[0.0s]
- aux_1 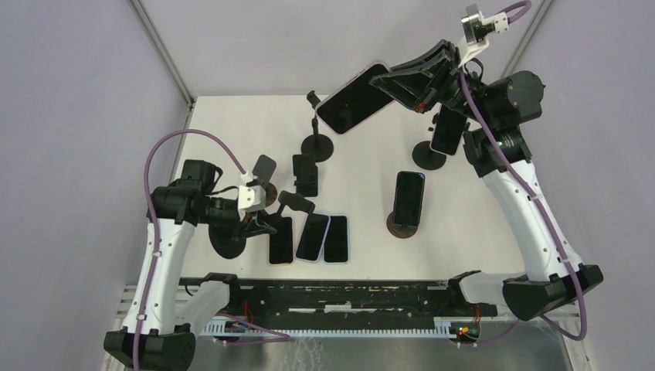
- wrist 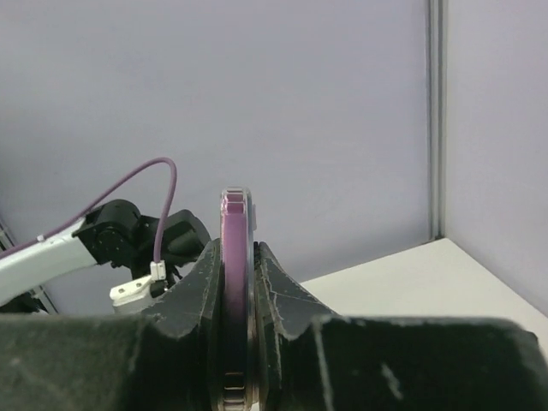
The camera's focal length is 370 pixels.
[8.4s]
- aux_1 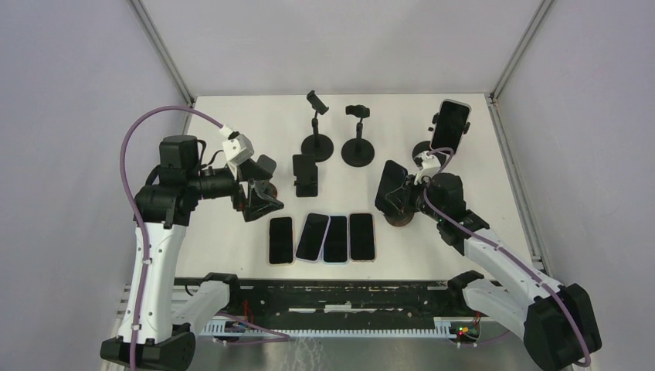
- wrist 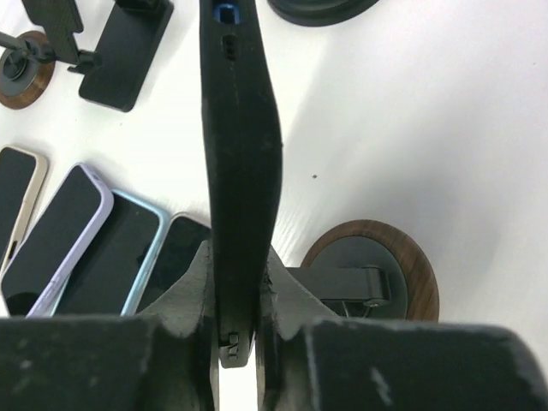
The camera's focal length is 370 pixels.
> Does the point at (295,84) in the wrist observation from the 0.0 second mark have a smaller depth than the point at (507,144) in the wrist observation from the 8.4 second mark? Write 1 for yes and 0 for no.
0
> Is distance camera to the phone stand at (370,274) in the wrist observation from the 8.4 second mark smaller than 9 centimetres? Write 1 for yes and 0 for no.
0
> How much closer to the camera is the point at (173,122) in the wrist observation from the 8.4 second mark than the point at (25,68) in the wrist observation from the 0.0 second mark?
33.1 centimetres
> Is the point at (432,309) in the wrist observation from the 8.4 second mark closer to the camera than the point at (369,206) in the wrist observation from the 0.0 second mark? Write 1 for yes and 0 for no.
1
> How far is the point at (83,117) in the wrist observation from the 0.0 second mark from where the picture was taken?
approx. 71.0 centimetres
